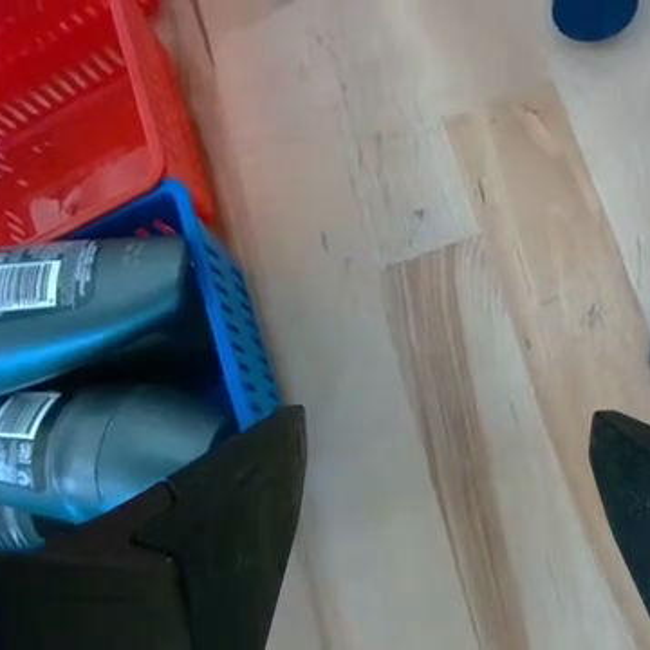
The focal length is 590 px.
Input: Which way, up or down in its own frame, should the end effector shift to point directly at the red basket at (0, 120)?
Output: up
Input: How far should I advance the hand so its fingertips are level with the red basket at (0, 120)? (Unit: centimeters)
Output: 20.1 centimeters
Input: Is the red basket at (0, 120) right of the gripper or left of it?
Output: left
